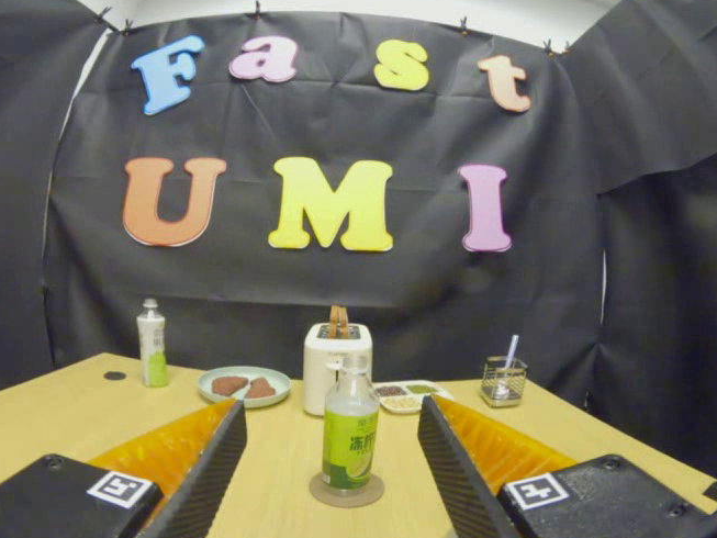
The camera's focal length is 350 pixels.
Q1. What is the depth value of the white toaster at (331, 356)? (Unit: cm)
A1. around 57 centimeters

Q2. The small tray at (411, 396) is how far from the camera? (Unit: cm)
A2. around 66 centimeters

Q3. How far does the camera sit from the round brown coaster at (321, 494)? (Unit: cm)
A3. around 33 centimeters

